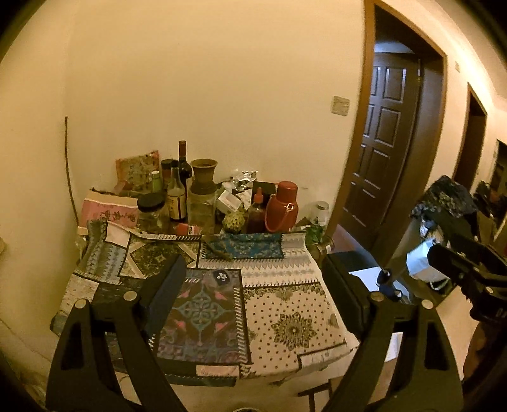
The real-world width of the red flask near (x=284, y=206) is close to 100 mm.
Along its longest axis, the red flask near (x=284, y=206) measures 162 mm.
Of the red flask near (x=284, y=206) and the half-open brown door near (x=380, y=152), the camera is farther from the half-open brown door.
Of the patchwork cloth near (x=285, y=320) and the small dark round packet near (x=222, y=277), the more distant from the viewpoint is the small dark round packet.
